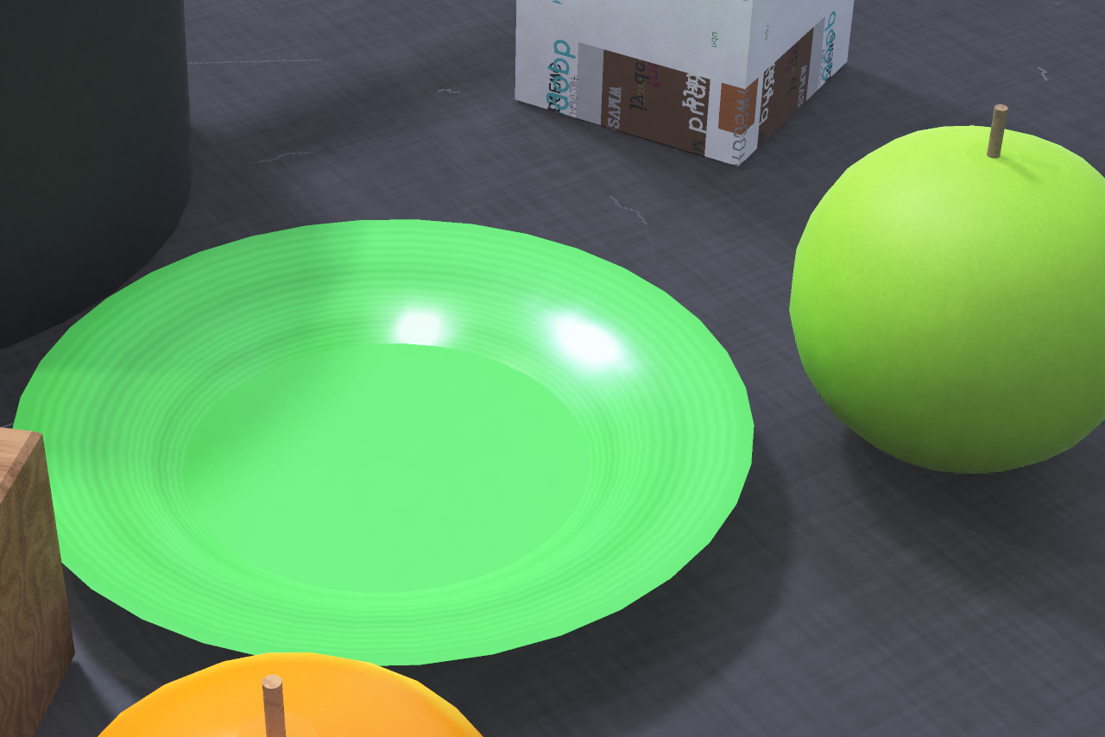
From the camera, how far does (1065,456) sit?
1.406ft

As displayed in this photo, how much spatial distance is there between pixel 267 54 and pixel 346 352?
14.8cm

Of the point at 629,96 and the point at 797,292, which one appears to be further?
the point at 629,96

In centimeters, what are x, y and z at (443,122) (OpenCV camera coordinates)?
(-2.8, -6.3, 53.7)

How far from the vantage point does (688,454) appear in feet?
1.330

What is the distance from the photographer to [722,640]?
0.381 metres

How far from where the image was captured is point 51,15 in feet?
1.380

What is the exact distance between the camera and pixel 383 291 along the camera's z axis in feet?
1.490

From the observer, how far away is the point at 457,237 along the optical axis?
0.463 metres

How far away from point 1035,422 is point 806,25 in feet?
0.568

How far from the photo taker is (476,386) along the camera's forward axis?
43.7cm

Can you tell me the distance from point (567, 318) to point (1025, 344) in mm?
105

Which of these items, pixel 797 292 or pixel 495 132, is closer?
pixel 797 292

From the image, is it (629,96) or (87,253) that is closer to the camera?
(87,253)

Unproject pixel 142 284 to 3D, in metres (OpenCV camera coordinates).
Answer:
(-0.087, -0.018, 0.444)

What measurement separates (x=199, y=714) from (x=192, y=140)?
0.276m

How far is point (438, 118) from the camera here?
0.539 metres

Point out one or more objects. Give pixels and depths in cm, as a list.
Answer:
- plate [387, 441]: 42.1 cm
